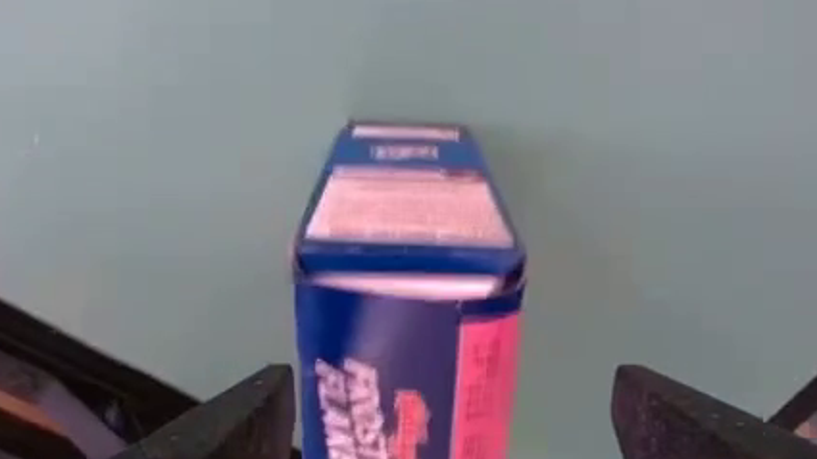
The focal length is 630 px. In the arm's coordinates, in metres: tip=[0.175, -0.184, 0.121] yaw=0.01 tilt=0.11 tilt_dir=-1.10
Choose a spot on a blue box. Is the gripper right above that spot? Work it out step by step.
Blue box: at (406, 344)
Going straight down, the gripper lands at: (457, 391)
Offset right in the image: about -0.009 m
Offset up in the image: about 0.010 m
Image right, in the arm's axes = (cos(yaw), sin(yaw)) = (cos(0.01), sin(0.01)) = (1.000, 0.010)
Image up, in the arm's axes = (-sin(yaw), cos(yaw)) = (-0.010, 1.000)
Move = offset right * image right + offset up * image up = -0.009 * (1.000, 0.010) + 0.010 * (-0.010, 1.000) = (-0.009, 0.010) m
New position = tip + move = (0.175, -0.184) + (-0.009, 0.010) = (0.166, -0.174) m
Distance to move = sqrt((-0.009)^2 + 0.010^2) = 0.013 m
Lined up (within 0.02 m)? 0.013 < 0.02, so yes
